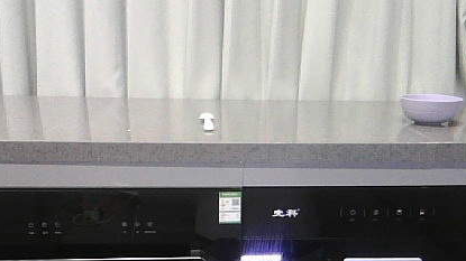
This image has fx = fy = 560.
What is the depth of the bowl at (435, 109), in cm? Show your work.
Real span: about 11.9 cm
Endpoints: (402, 109), (460, 109)
Apparent span = 460 - 402 = 58 px
Distance = focal length * real span / apparent span = 560 * 11.9 / 58 = 114.9 cm
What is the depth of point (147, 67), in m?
1.590
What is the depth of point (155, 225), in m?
1.080
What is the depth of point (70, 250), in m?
1.081
